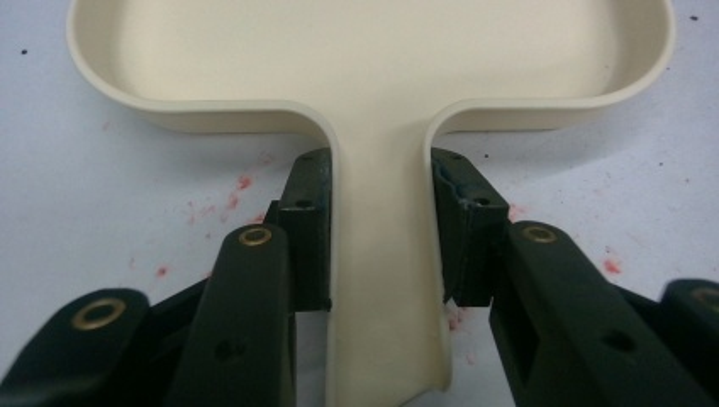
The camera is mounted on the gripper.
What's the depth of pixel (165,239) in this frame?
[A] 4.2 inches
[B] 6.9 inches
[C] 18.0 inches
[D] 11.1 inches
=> [A]
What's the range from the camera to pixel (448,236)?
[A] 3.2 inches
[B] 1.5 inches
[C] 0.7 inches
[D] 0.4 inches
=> [A]
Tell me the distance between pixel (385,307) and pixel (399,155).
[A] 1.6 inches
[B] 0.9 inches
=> [A]
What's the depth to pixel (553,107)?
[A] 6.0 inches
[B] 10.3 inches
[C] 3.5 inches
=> [C]
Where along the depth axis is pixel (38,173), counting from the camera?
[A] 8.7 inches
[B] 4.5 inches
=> [B]
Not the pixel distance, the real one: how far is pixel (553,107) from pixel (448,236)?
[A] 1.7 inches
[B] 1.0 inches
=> [A]
